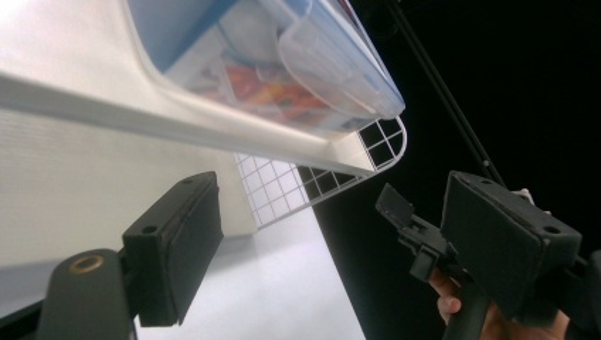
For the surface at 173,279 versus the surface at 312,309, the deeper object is the surface at 312,309.
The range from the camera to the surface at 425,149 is 116.7 centimetres.
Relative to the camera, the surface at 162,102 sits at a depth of 12.7 centimetres.
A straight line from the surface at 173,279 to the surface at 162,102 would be 8.4 centimetres long.
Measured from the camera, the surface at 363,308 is 107.0 centimetres away.
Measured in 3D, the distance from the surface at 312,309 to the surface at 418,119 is 93.7 centimetres.
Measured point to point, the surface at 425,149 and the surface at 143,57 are 117.2 centimetres apart.
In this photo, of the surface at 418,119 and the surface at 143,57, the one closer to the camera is the surface at 143,57.
